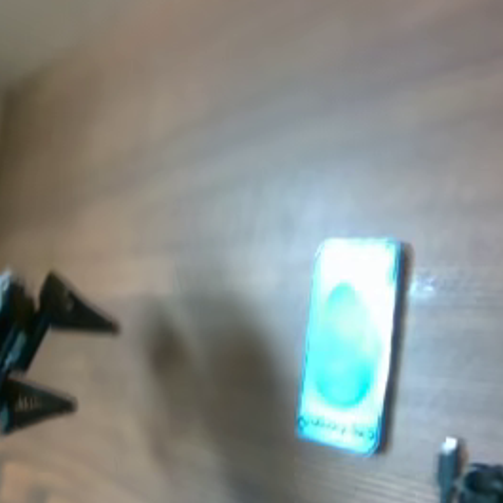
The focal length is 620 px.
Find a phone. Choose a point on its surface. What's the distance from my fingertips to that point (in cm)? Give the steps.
Where the fingertips would meet: pixel (165, 492), depth: about 9.5 cm
Phone: pixel (359, 264), depth: about 45.3 cm
Ahead = object depth - fingertip depth = 45.3 - 9.5 = 35.8 cm
Right of the fingertips: about 14.2 cm
Down from the fingertips: about -3.6 cm
Straight-line distance = sqrt(ahead^2 + right^2 + down^2) = sqrt(35.8^2 + 14.2^2 + (-3.6)^2) = 38.7 cm
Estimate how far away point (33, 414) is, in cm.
55.7
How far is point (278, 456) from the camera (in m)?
0.479
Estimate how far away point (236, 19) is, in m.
0.628
